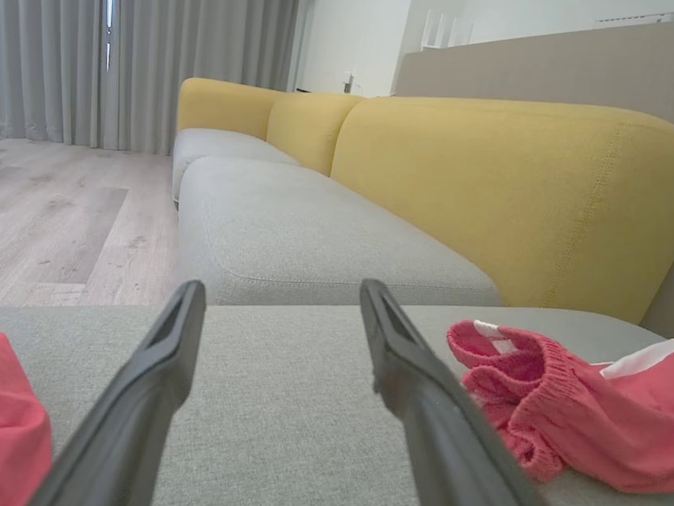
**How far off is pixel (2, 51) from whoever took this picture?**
roughly 2.54 metres

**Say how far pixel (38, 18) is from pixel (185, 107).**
roughly 1.43 metres

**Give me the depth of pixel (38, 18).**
roughly 2.58 metres

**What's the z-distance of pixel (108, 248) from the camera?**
roughly 1.30 metres

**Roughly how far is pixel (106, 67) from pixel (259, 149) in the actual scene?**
roughly 1.92 metres

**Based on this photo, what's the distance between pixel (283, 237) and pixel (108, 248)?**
roughly 0.94 metres

